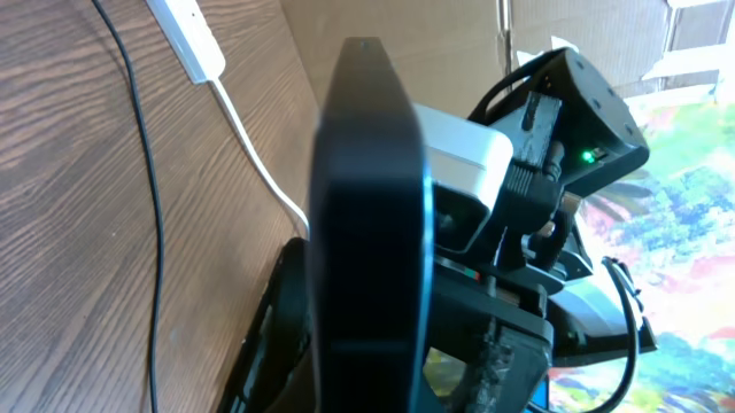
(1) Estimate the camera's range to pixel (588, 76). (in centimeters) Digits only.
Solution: 18.0
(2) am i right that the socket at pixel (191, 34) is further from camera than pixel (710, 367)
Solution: no
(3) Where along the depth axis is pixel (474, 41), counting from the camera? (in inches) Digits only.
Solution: 29.5
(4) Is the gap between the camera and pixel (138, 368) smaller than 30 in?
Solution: yes
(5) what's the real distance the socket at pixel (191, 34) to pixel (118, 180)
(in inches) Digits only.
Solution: 7.8
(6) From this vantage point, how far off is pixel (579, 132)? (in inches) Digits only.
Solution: 6.6
